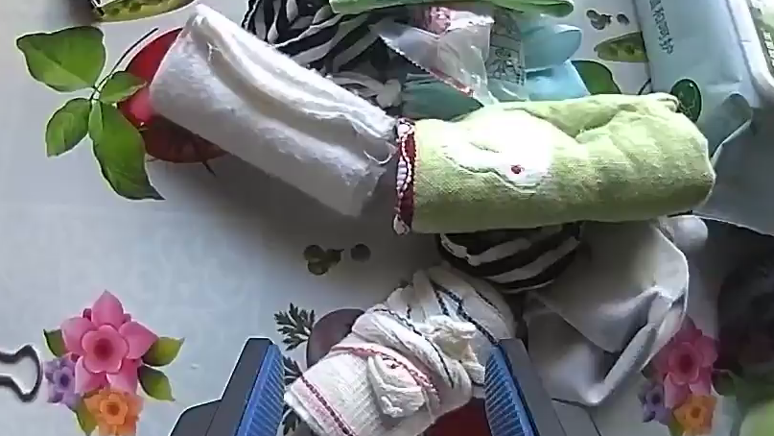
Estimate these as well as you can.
### Which way must the green towel located at column 556, row 162 move to reach the rolled white towel located at column 269, row 109, left or right?
left

### Is the rolled white towel located at column 269, row 109 too wide for the robot's fingers, which open to 6 centimetres? Answer yes or no.
no

